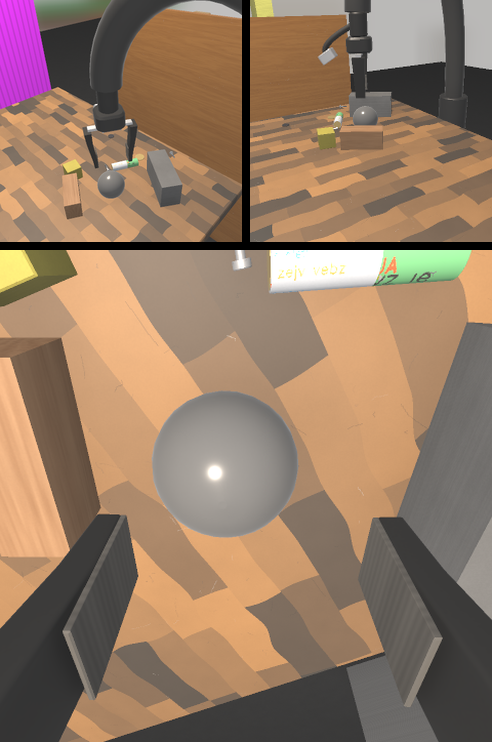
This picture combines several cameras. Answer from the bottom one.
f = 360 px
Operator: I need to know: is the block @ <17, 439> over 0.3 m from the camera? Answer yes or no.
Robot: no
Operator: In this image, which is closer: the spot at <261, 325> or the battery @ <359, 268>?
Robot: battery @ <359, 268>
Operator: How far is the spot at <298, 516> from me, looking through this camera? In metres, please. Number only.
Robot: 0.214
Operator: Which object has the greater depth, the ball @ <225, 464> or the spot at <110, 478>?
Robot: spot at <110, 478>
Operator: Which object lies further away from the lens, the spot at <215, 726> or the spot at <85, 345>?
Robot: spot at <215, 726>
Operator: Work out how far the spot at <59, 250> is from the camera's viewpoint. In metres, please. Number only.
Robot: 0.137
Operator: Need depth of the spot at <150, 654> from the camera. In metres, please. Number only.
Robot: 0.281
Operator: What's the spatial distance between the battery @ <359, 268> and the ball @ <225, 464>? In metres, please. Number only.
Robot: 0.086
